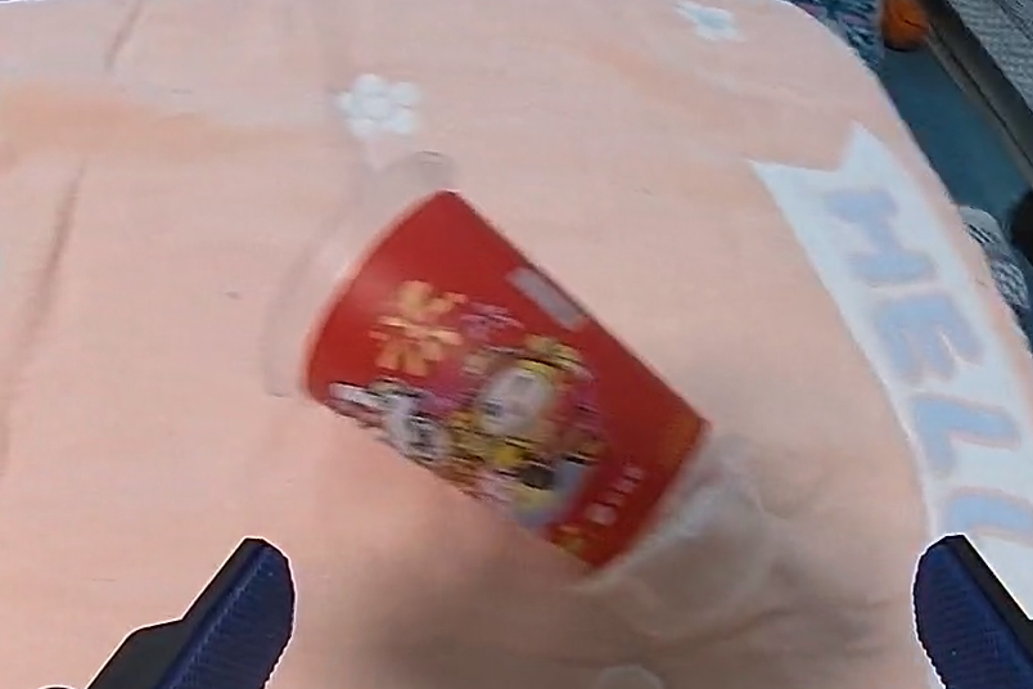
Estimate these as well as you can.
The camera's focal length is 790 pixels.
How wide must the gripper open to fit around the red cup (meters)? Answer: 0.063 metres
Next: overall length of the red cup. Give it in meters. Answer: 0.103 metres
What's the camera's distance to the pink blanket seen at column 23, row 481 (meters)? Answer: 0.212 metres
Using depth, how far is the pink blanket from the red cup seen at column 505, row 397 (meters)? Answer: 0.174 metres
